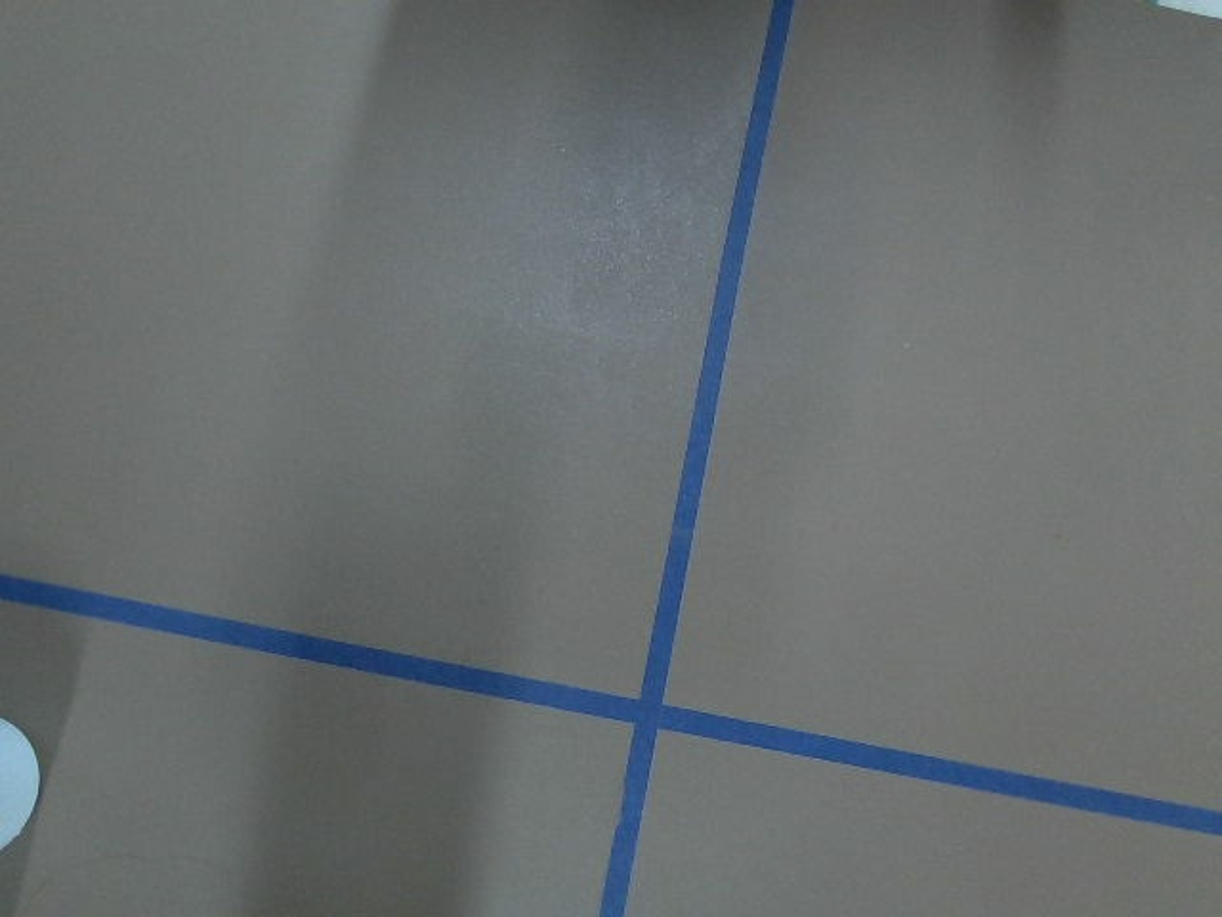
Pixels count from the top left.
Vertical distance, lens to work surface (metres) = 0.391
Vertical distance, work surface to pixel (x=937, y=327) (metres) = 0.000
